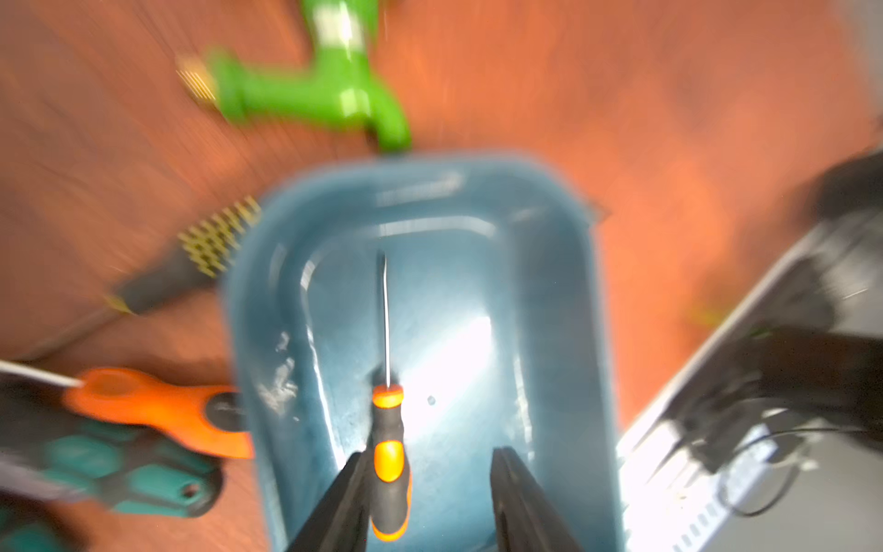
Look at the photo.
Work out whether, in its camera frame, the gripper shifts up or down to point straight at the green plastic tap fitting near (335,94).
Up
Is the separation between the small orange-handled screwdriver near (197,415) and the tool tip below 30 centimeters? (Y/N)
Y
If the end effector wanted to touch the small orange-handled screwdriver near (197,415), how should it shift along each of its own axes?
12.0 centimeters left, 3.9 centimeters down, 4.9 centimeters forward
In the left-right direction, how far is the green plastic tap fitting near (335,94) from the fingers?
5.3 centimeters left
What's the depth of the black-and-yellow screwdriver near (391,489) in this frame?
17.6 centimeters
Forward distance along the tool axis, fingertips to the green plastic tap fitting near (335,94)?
12.5 centimeters
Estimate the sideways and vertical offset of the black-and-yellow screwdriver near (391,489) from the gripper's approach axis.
2.5 centimeters left, 9.1 centimeters down
